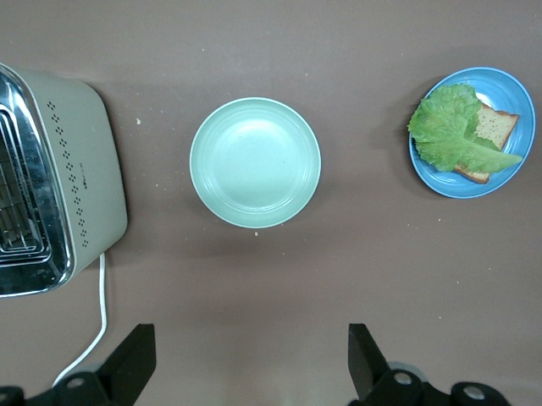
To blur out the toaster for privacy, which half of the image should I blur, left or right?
Left
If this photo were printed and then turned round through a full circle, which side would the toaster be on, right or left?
Left
